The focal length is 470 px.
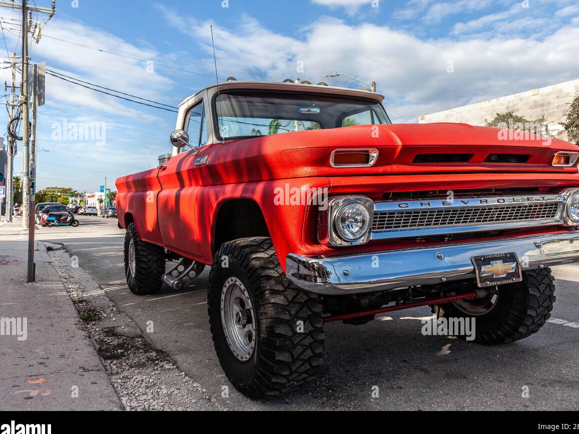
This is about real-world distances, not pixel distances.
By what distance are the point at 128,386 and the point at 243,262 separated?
1.17 metres

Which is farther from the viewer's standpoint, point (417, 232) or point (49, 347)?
point (49, 347)

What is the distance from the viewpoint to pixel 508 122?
66.4ft

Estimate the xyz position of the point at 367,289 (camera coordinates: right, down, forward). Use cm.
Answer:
(38, 35, 223)

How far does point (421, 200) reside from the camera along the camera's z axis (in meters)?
2.53

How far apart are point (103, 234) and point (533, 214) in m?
17.8

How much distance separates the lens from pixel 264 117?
393 cm

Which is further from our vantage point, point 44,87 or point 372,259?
point 44,87

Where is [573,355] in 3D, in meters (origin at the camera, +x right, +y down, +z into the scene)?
(2.13, 1.04, 3.44)

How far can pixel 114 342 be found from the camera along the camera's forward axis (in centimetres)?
396

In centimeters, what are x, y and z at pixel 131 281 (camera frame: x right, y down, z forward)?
(-196, 80, 582)

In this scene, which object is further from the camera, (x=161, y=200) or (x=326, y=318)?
(x=161, y=200)

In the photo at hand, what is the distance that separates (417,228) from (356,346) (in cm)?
153

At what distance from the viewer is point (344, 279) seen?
2191 millimetres

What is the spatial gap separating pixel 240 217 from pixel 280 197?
0.84 m

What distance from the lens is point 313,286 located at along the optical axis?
86.9 inches

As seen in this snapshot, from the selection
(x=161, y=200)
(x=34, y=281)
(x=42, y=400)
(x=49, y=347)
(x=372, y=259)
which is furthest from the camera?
(x=34, y=281)

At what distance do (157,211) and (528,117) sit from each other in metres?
21.0

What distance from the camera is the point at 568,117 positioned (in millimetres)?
16260

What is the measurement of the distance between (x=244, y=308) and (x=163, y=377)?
767 millimetres

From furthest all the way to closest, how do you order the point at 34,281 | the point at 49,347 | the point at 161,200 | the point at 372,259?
1. the point at 34,281
2. the point at 161,200
3. the point at 49,347
4. the point at 372,259

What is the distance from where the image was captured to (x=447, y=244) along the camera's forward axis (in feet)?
8.34

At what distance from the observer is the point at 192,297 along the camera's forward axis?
5.73 metres
